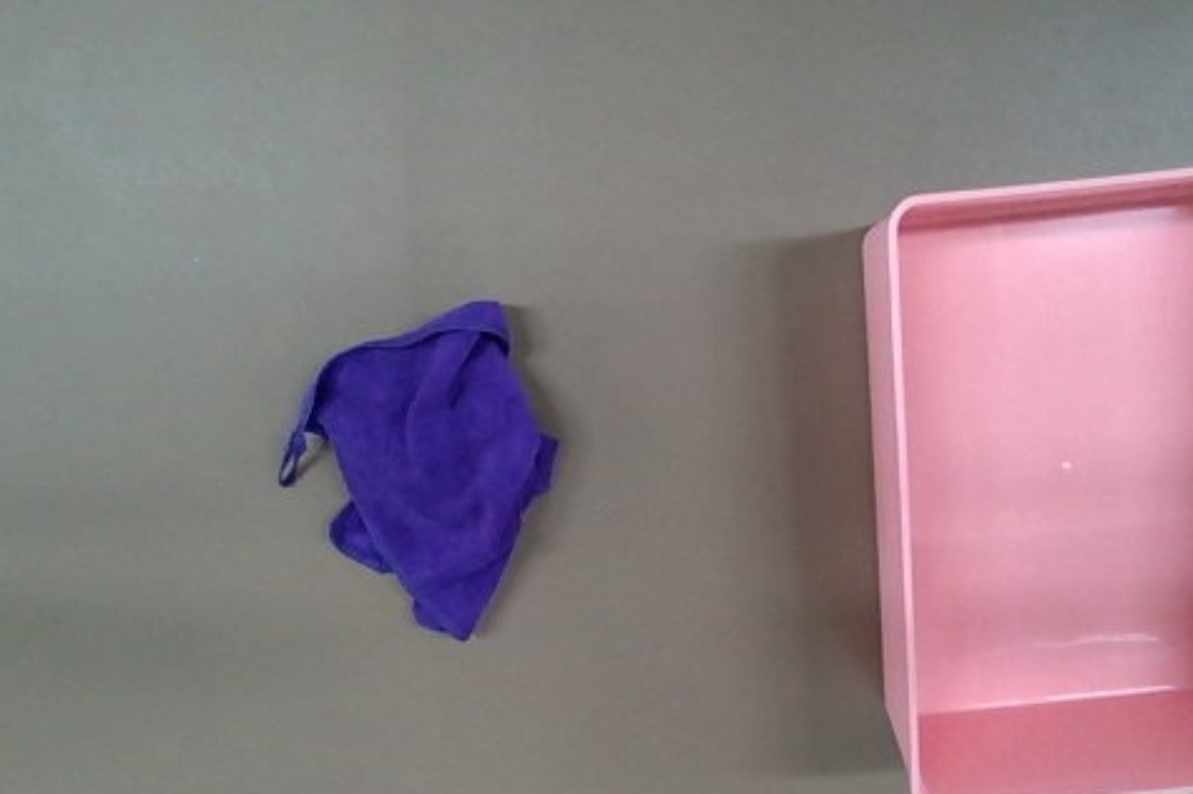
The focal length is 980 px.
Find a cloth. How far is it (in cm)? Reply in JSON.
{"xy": [423, 413], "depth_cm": 54.4}
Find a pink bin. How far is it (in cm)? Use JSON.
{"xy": [1136, 375], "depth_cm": 55.9}
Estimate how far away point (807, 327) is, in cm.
56.1
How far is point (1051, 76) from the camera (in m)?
0.528
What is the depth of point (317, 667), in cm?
62.1
